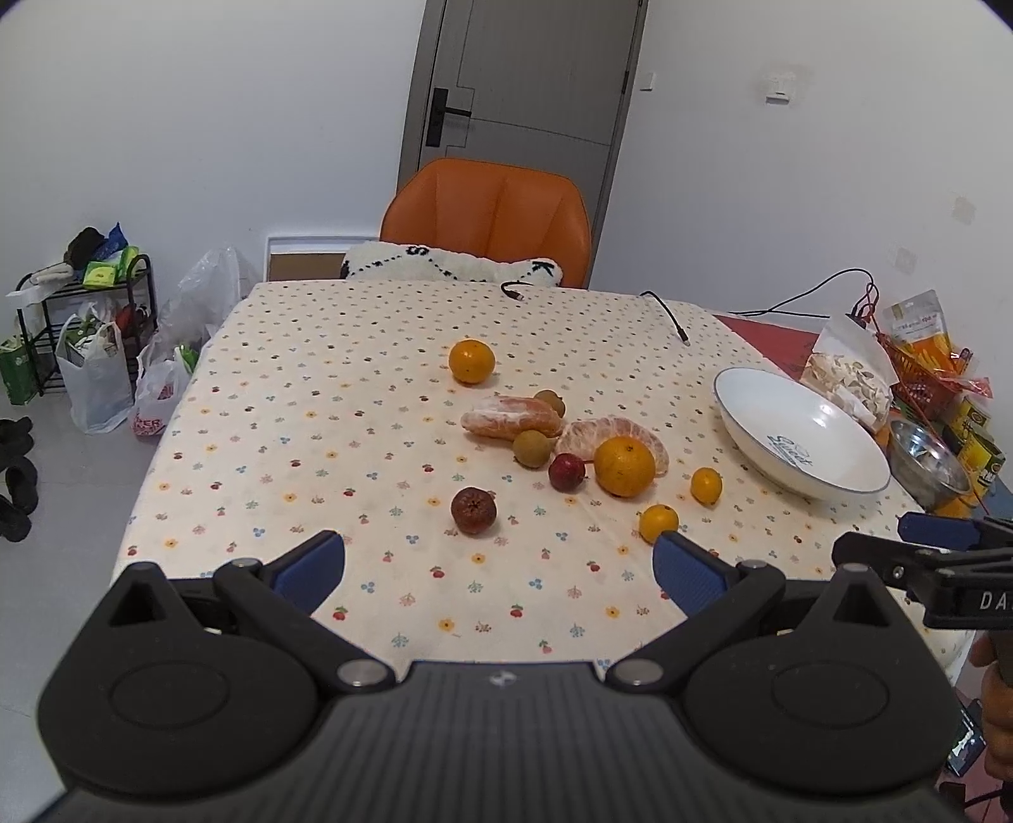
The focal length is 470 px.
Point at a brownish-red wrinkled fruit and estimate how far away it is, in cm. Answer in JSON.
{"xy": [473, 510], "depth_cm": 25.8}
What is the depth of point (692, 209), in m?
1.358
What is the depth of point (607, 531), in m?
0.284
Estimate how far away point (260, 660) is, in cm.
5.6
